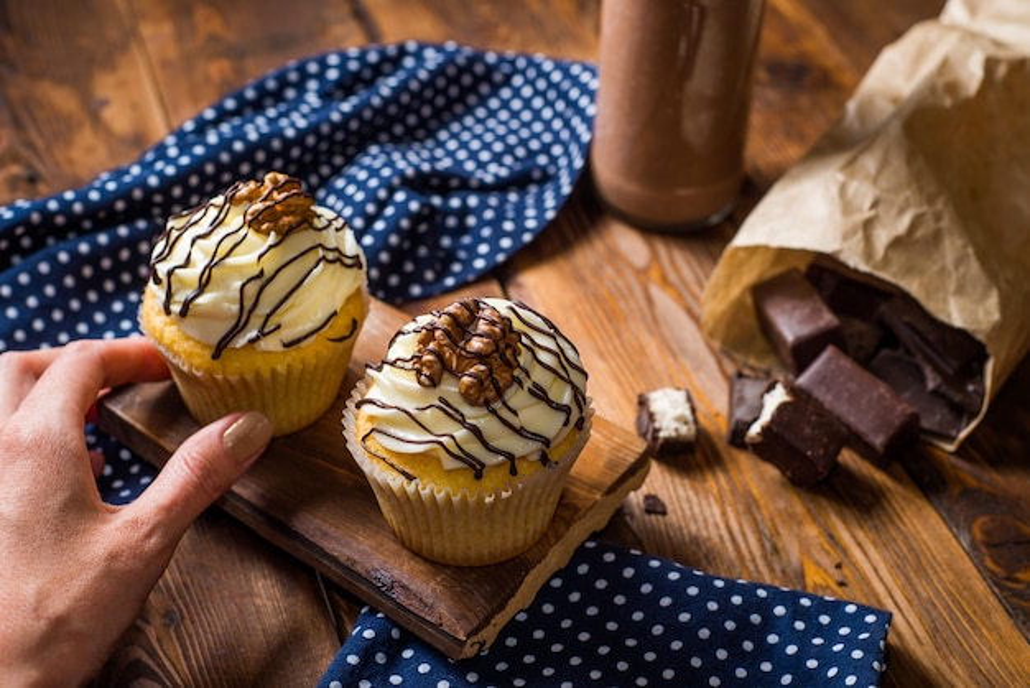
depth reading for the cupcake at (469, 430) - 492 millimeters
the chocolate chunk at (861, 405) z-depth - 582 millimeters
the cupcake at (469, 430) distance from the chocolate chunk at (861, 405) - 153 millimeters
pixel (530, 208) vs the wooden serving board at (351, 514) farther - Pixel (530, 208)
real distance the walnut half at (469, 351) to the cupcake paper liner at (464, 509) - 44 millimeters
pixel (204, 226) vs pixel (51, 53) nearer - Pixel (204, 226)
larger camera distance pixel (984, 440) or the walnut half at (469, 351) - Pixel (984, 440)
